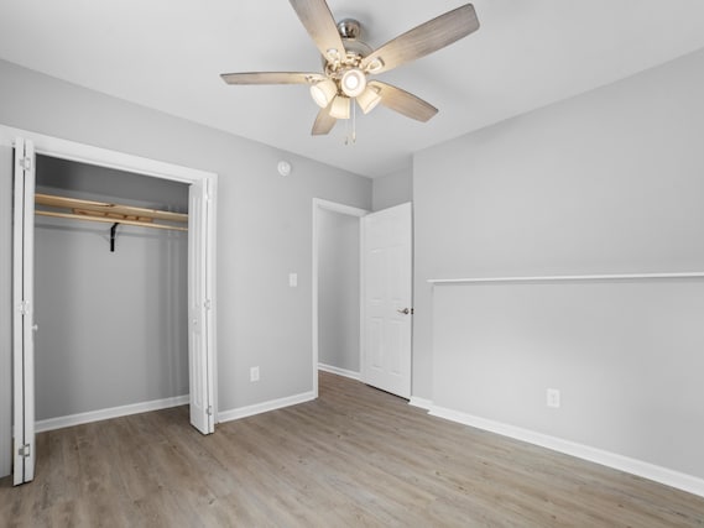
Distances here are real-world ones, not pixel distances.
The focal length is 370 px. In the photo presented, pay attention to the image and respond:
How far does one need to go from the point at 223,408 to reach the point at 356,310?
6.96 feet

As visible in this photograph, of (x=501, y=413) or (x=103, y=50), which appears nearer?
(x=103, y=50)

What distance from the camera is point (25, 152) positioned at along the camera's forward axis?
2138 millimetres

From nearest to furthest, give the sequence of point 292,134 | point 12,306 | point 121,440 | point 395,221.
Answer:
point 12,306
point 121,440
point 292,134
point 395,221

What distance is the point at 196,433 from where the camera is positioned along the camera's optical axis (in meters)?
2.90

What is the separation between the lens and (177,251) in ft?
12.1

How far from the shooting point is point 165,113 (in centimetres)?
291

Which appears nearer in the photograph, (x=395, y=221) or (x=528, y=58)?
(x=528, y=58)

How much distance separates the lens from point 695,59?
230 centimetres

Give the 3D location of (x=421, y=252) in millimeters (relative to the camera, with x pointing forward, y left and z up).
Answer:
(3751, -698, 113)

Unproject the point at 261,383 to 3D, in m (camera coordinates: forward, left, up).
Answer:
(3.43, 0.86, -1.14)

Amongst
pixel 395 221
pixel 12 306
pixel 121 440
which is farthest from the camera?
pixel 395 221

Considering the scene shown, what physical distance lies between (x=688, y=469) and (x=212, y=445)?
3.04 m

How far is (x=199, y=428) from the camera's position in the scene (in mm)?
2912

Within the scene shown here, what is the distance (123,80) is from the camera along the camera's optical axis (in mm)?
2445

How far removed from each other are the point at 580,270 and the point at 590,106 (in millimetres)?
1169

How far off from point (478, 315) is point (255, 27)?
106 inches

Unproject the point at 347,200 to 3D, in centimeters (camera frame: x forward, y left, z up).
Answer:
(433, 6, 75)

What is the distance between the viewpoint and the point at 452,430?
3.05m

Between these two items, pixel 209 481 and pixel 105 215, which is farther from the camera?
pixel 105 215

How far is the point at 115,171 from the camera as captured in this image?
3.35m

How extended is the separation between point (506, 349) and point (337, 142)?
2.40m

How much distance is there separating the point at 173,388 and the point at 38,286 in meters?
1.50
